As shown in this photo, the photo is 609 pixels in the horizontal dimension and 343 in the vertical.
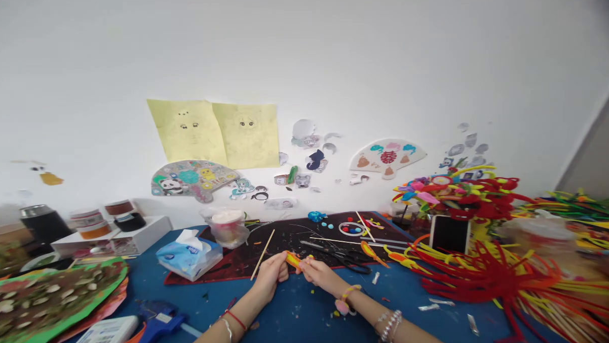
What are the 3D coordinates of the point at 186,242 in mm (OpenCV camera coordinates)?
(-319, 254, 385)

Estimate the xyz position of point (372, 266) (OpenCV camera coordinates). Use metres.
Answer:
(0.174, 0.324, 0.413)

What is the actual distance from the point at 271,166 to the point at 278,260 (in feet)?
1.340

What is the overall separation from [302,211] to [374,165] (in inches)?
15.95

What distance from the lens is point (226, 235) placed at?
44.5 centimetres

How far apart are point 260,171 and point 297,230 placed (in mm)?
328

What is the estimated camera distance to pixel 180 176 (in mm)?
560

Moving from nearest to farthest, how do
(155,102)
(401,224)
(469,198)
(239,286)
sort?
1. (239,286)
2. (469,198)
3. (155,102)
4. (401,224)

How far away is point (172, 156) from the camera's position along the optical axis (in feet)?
1.777

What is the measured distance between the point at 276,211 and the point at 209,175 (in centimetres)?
34.1

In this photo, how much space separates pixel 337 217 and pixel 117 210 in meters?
0.837

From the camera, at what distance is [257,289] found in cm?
28.8

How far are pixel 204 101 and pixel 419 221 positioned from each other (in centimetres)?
90.1

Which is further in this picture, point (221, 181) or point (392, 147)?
point (392, 147)

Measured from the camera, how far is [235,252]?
0.441 m

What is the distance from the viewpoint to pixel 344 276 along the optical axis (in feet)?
1.247

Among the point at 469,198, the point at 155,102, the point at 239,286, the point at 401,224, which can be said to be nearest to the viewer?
the point at 239,286

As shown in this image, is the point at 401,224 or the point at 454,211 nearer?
the point at 454,211

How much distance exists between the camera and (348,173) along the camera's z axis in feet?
2.275

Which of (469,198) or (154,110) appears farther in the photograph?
(154,110)

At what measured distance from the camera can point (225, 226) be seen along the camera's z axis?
0.438 meters

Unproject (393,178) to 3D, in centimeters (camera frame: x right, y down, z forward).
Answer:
(39.0, 4.6, 75.3)

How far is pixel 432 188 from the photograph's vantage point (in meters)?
0.488
